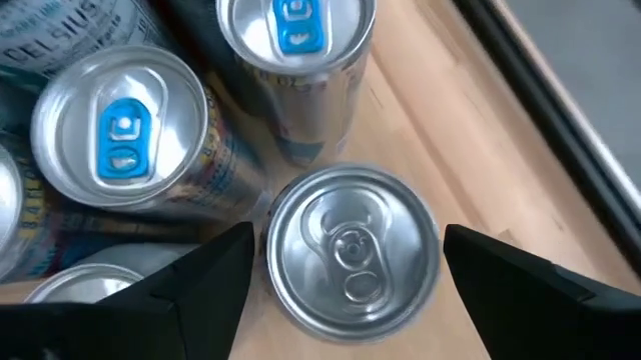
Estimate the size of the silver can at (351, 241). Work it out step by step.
Real size ≈ 5.4 cm
Edges: (338, 165), (368, 341)
Apparent size = √((368 − 338)² + (341 − 165)²) = 179 px
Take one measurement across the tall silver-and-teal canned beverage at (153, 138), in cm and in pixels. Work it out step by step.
Real size ≈ 5.1 cm
Edges: (145, 213), (164, 50)
Apparent size = √((164 − 145)² + (213 − 50)²) = 164 px
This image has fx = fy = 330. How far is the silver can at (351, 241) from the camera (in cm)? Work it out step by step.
Distance from the camera = focal length × real size ÷ apparent size = 330 × 5.4 ÷ 179 = 10.0 cm
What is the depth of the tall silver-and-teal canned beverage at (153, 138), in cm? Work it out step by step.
Distance from the camera = focal length × real size ÷ apparent size = 330 × 5.1 ÷ 164 = 10.3 cm
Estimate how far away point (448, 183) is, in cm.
27.3
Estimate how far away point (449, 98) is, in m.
0.287
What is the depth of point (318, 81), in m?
0.106
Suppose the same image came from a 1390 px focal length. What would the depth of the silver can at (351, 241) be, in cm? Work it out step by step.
Distance from the camera = focal length × real size ÷ apparent size = 1390 × 5.4 ÷ 179 = 41.9 cm
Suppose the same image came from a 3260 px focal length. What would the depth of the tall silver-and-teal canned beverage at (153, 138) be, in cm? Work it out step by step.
Distance from the camera = focal length × real size ÷ apparent size = 3260 × 5.1 ÷ 164 = 101.4 cm
